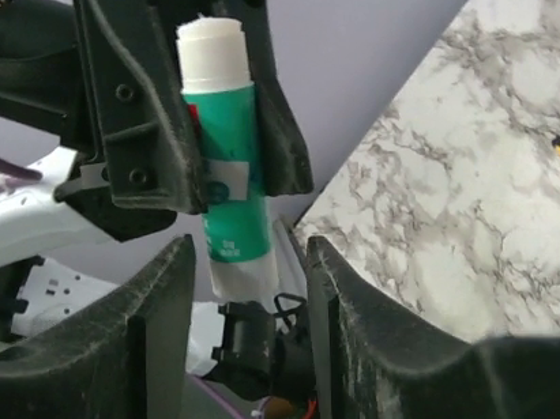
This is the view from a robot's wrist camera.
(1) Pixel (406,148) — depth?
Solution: Around 67.7 cm.
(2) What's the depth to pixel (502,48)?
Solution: I'd estimate 60.6 cm.
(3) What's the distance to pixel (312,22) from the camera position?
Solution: 71.1 cm from the camera.
